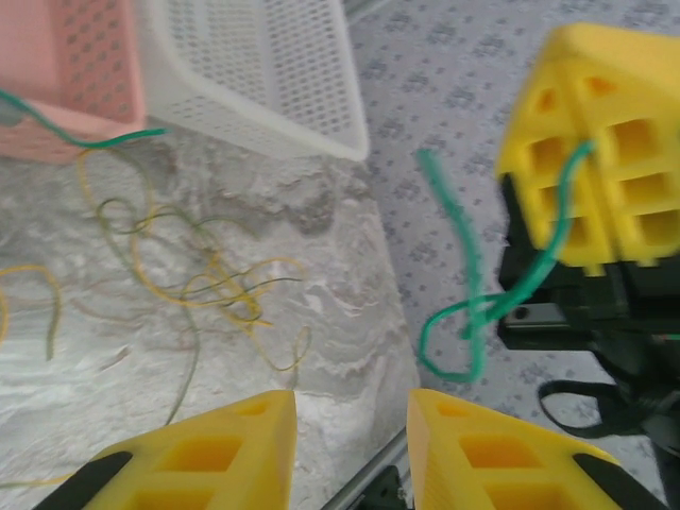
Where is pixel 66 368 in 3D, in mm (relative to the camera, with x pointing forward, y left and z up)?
(260, 176, -71)

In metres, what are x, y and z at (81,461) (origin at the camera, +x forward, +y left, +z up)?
(0.254, 0.163, -0.127)

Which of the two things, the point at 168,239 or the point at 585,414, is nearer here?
the point at 168,239

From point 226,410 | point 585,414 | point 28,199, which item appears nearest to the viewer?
point 226,410

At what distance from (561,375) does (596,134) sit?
2.038 ft

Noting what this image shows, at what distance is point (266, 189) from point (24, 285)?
256 mm

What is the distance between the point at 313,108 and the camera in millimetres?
487

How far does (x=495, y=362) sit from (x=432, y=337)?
4.34 inches

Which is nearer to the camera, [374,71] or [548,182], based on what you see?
[548,182]

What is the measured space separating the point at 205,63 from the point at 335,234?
0.836 ft

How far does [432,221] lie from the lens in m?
0.719

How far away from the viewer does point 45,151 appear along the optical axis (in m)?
0.261

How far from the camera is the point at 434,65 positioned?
2.310ft

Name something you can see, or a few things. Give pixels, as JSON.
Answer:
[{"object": "green cable", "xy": [468, 308]}]

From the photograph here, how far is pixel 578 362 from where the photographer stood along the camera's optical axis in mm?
613

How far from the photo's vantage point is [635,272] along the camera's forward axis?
0.116 m

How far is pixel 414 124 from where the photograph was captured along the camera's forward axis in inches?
28.61

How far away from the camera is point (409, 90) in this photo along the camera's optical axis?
28.72 inches
